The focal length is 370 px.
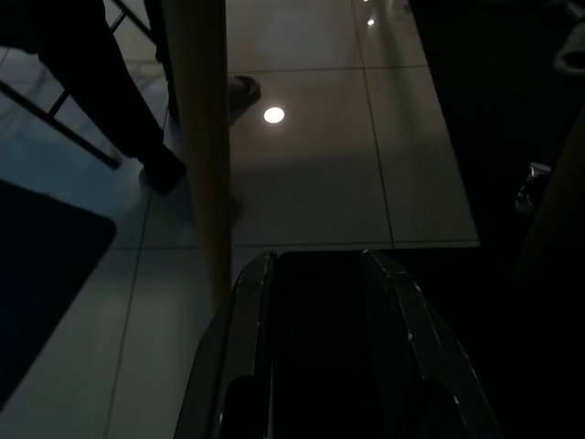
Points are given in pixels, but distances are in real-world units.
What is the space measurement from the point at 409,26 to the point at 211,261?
3.465ft

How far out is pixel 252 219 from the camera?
33.78 inches

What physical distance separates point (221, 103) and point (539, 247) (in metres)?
0.627

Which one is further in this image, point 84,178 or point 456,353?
point 84,178

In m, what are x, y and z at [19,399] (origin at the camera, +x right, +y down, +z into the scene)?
(-0.514, 0.335, 0.689)

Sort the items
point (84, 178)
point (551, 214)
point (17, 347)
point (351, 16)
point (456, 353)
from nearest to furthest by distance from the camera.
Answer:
point (456, 353) < point (551, 214) < point (17, 347) < point (84, 178) < point (351, 16)

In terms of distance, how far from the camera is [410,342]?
69 mm

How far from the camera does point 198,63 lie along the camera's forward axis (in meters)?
0.281

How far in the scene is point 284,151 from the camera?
94.3 cm

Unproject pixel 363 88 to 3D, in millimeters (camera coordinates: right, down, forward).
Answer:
(202, -376, 1036)

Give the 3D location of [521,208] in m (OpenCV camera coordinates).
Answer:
(0.508, -0.029, 0.806)

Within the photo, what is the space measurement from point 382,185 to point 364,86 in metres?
0.336

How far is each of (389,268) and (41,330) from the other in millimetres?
885

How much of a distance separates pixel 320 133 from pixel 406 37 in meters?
0.477

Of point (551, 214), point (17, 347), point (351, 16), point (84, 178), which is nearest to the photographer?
point (551, 214)

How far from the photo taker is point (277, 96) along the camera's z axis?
3.403 feet

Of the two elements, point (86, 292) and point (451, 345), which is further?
point (86, 292)

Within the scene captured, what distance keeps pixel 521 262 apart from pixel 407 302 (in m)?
0.778

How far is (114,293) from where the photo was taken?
31.13 inches

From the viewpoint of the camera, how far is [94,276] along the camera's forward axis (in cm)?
81.1

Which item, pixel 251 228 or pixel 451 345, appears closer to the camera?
pixel 451 345

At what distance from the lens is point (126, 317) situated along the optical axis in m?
0.764

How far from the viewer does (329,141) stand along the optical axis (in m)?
0.952
